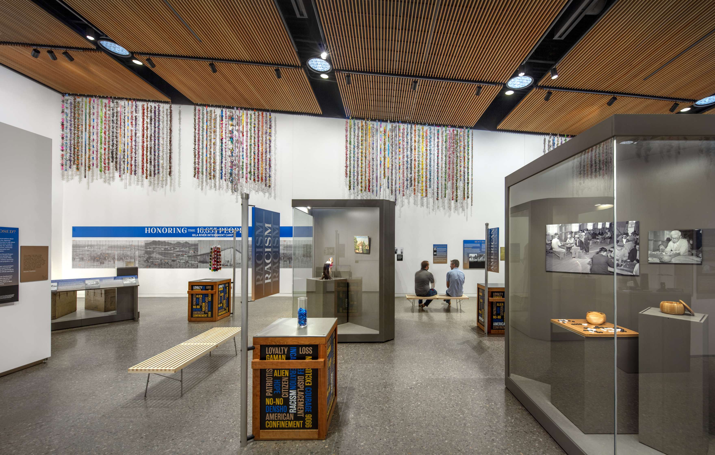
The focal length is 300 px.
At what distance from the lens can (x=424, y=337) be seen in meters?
5.34

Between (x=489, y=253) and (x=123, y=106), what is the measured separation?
10.7 m

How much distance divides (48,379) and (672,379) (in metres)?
6.18

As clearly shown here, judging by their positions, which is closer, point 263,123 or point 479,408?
point 479,408

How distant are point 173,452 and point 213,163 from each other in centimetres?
824

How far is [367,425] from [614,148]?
2908 millimetres

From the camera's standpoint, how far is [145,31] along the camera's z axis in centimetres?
520

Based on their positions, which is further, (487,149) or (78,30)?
(487,149)

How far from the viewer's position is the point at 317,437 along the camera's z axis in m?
2.52

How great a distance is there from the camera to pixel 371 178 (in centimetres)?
906

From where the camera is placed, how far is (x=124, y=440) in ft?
8.29

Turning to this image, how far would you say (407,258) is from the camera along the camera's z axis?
917cm

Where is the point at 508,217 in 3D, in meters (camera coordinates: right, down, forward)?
(1.77, -0.12, 3.52)

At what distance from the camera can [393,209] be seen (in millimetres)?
5289

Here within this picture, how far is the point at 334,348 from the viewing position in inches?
121

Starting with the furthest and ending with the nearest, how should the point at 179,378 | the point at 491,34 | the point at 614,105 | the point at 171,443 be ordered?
the point at 614,105 > the point at 491,34 > the point at 179,378 > the point at 171,443

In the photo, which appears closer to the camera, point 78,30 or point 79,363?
point 79,363

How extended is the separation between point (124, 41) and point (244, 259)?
19.0 feet

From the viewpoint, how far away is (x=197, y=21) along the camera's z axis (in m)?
4.82

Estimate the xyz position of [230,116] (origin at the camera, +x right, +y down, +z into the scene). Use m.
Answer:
(-3.80, -3.32, 9.01)

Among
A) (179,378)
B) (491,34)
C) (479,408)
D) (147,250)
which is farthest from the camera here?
(147,250)

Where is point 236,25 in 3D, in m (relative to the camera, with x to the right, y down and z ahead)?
(-1.96, -3.26, 4.87)

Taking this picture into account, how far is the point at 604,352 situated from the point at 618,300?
40 centimetres
